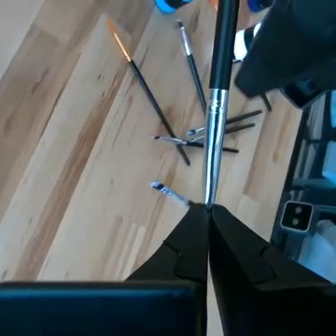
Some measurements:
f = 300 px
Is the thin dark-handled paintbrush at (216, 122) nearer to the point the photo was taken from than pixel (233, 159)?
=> Yes
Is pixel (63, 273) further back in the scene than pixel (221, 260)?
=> Yes
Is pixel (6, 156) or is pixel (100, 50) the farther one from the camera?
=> Pixel (100, 50)
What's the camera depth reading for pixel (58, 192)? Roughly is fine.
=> 0.26 metres
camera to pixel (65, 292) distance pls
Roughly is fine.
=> 0.03 metres
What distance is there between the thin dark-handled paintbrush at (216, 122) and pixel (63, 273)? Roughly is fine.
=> 0.22 metres
